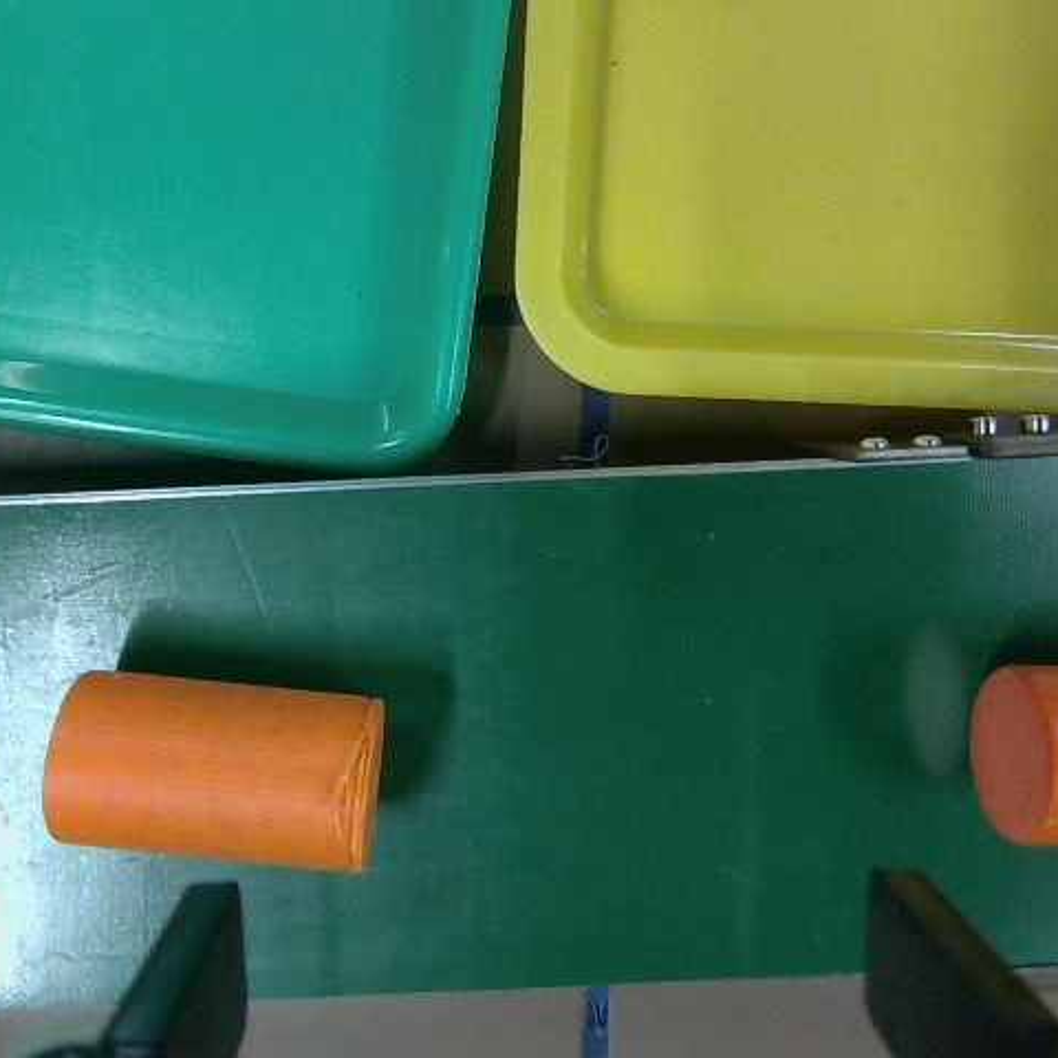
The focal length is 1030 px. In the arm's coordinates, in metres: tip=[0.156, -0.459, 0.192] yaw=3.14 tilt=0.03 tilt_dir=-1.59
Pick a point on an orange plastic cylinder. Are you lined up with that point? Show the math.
Orange plastic cylinder: at (162, 761)
Going straight down, the gripper lands at: (516, 698)
Error right in the picture ≈ -0.090 m
Error up in the picture ≈ -0.007 m
Picture right, in the arm's axes = (cos(yaw), sin(yaw)) = (cos(3.14), sin(3.14)) = (-1.000, 0.002)
Picture up, in the arm's axes = (-sin(yaw), cos(yaw)) = (-0.002, -1.000)
Move = error right * picture right + error up * picture up = -0.090 * (-1.000, 0.002) + (-0.007) * (-0.002, -1.000) = (0.090, 0.007) m
Goal = tip + move = (0.156, -0.459) + (0.090, 0.007) = (0.246, -0.452) m
Distance to move = sqrt(0.090^2 + 0.007^2) = 0.090 m
Lined up (within 0.02 m)? 0.090 >= 0.02, so no
